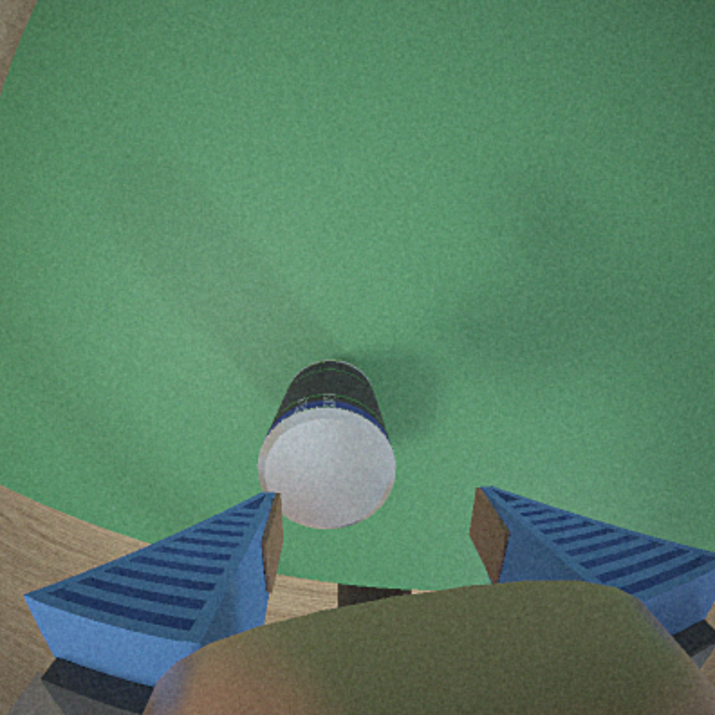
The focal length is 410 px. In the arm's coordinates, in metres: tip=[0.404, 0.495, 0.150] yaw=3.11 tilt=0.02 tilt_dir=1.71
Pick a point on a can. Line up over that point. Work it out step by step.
Can: pixel (327, 448)
Spot straight below the gripper: (351, 359)
Offset right in the image ≈ -0.014 m
Offset up in the image ≈ -0.016 m
Image right, in the arm's axes = (cos(yaw), sin(yaw)) = (cos(3.11), sin(3.11)) = (-1.000, 0.032)
Image up, in the arm's axes = (-sin(yaw), cos(yaw)) = (-0.032, -1.000)
Move = offset right × image right + offset up × image up = -0.014 × (-1.000, 0.032) + (-0.016) × (-0.032, -1.000) = (0.015, 0.016) m
Goal = tip + move = (0.404, 0.495) + (0.015, 0.016) = (0.419, 0.511) m
Distance to move = √(0.015² + 0.016²) = 0.022 m
Lined up before the move (within 0.02 m)? 0.022 ≥ 0.02, so no
